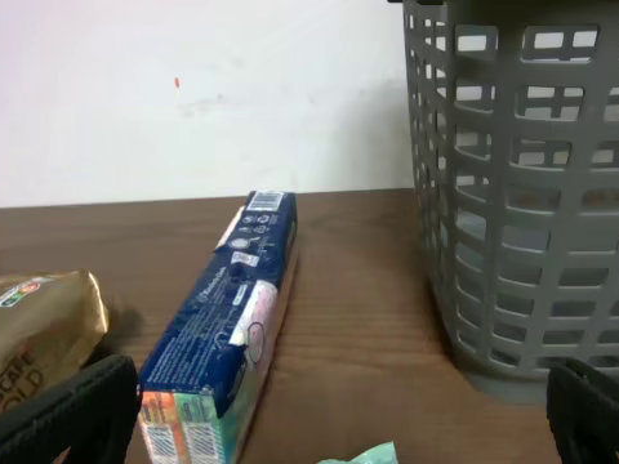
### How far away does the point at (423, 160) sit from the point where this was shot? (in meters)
0.294 m

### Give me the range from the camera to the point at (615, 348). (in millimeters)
236 mm

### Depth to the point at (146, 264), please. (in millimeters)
494 mm

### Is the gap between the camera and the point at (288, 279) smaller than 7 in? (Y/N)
N

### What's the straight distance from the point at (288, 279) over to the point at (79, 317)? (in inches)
6.6 in

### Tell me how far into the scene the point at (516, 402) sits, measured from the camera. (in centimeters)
28.5 cm

